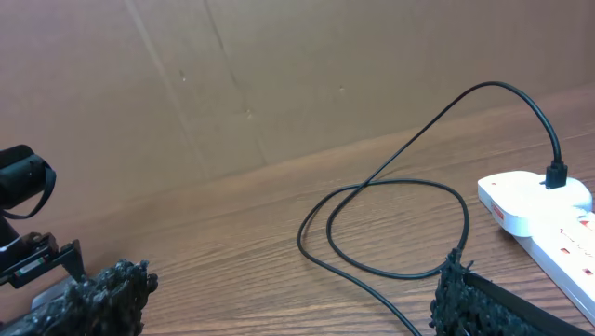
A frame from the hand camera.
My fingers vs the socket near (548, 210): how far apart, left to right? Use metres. Just about 0.219 m right.
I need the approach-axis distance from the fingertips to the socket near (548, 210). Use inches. Still 5.9 in.
